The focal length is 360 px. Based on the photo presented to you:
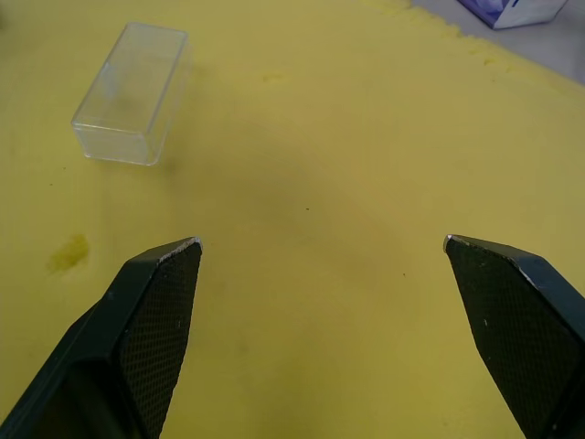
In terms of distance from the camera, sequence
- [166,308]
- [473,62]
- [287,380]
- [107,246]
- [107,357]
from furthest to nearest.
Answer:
[473,62]
[107,246]
[287,380]
[166,308]
[107,357]

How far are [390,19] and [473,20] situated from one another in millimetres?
114

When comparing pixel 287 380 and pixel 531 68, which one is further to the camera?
pixel 531 68

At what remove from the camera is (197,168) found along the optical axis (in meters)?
0.179

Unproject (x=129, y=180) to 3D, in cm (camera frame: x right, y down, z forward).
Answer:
(-7.8, -2.0, 17.1)

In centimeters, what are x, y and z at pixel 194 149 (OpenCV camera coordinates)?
(-5.1, -3.7, 18.5)

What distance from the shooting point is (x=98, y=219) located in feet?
0.522

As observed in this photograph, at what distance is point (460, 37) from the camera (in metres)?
0.293

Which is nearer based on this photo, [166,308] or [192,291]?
[166,308]

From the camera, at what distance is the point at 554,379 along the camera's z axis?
0.062 m

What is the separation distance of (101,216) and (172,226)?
0.032 metres

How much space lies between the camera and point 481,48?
289mm

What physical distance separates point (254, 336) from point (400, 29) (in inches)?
10.56

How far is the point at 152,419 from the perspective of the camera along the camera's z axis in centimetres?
6.7

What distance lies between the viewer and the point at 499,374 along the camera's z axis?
7.8 cm

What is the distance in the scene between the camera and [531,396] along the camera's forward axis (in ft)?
0.222

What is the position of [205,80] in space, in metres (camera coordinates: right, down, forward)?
(-0.053, -0.085, 0.215)

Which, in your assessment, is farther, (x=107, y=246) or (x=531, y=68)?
(x=531, y=68)

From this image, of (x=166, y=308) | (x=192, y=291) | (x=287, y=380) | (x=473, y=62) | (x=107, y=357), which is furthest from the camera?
(x=473, y=62)

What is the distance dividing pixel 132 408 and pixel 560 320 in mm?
74

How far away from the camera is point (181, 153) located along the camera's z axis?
0.599ft

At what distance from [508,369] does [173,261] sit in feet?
0.246

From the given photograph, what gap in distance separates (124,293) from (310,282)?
0.318ft
